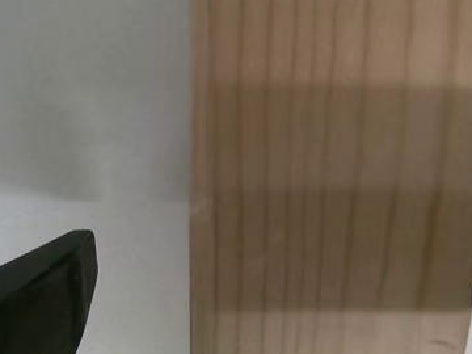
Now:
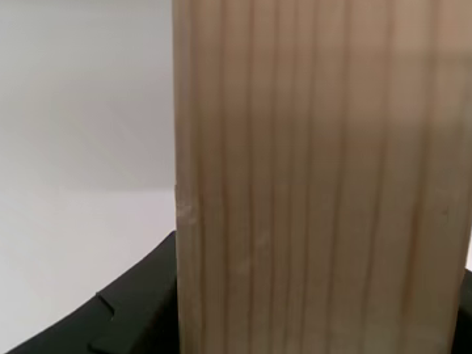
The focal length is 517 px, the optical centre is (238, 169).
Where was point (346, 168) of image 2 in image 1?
moved
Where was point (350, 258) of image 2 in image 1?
moved
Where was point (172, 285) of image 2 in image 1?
on the gripper
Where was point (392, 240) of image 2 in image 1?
moved
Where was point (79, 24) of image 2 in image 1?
out of view
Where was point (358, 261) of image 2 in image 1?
moved
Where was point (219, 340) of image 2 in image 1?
moved
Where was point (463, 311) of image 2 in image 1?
on the gripper
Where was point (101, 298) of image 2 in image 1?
on the gripper
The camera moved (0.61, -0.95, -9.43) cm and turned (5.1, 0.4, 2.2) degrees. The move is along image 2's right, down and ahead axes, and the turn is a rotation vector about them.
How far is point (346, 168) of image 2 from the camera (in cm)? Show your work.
Same point in image 1: it moved, so can't triangulate
Estimated depth ≈ 6.0 cm
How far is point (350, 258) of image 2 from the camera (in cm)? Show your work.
Same point in image 1: it moved, so can't triangulate
Estimated depth ≈ 6.4 cm
